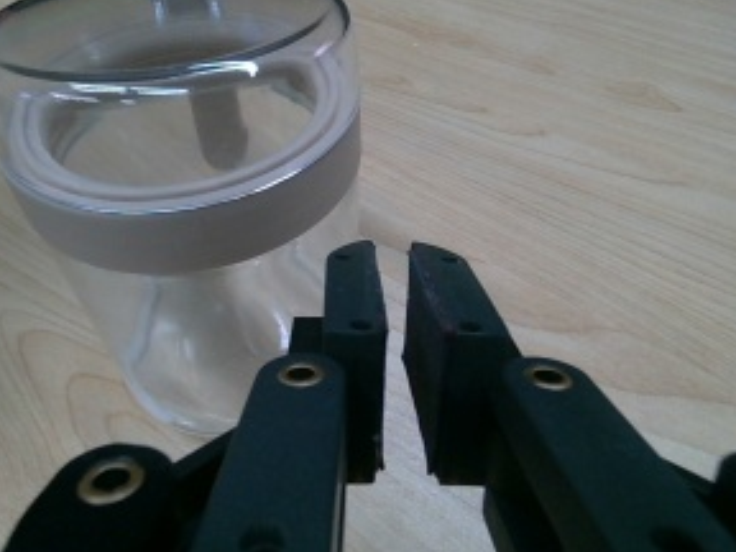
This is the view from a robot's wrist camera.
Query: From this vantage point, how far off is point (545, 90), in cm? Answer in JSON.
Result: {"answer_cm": 29.9}
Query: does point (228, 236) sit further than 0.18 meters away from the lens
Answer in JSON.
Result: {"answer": false}
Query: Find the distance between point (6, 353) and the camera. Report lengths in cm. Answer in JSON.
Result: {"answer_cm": 18.3}
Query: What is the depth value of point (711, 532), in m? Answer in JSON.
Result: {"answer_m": 0.049}
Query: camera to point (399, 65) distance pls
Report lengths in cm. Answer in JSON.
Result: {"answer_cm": 31.6}
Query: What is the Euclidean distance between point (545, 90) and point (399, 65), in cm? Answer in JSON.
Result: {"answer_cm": 8.1}
